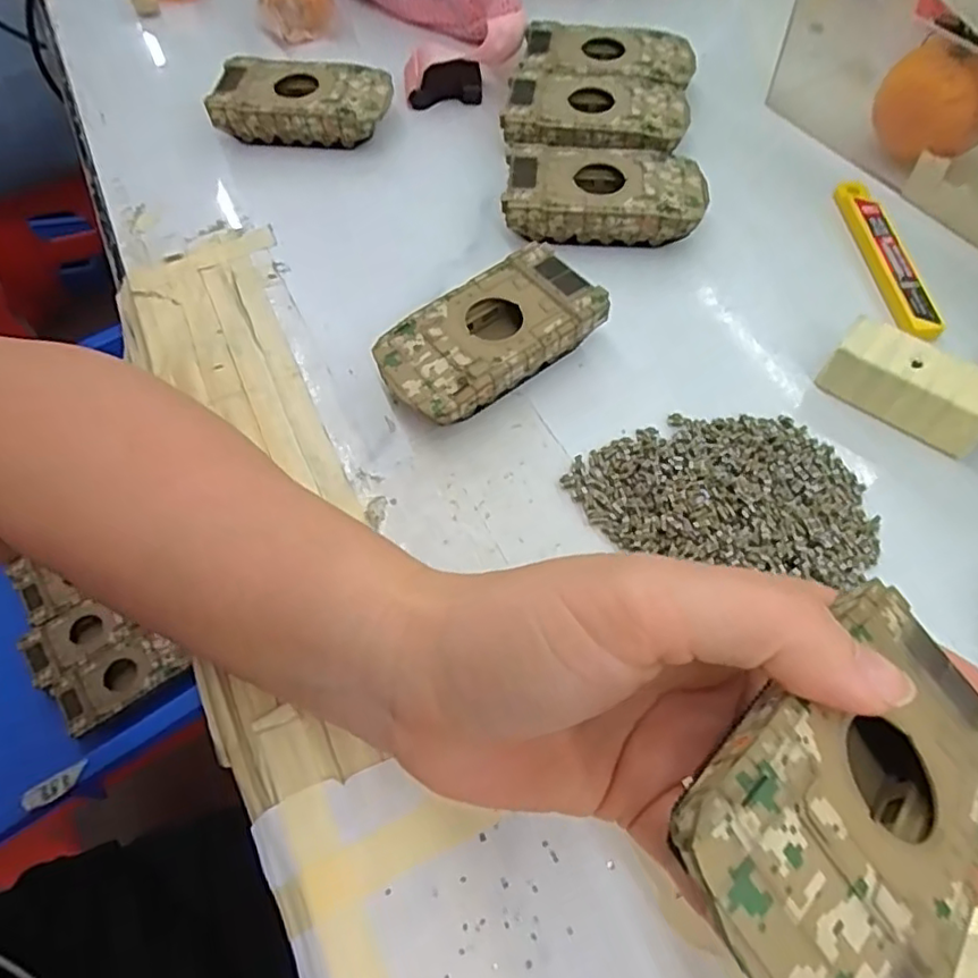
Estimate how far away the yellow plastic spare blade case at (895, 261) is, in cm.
32.6
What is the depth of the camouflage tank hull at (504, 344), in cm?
29.6
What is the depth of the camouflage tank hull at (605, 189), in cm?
33.9
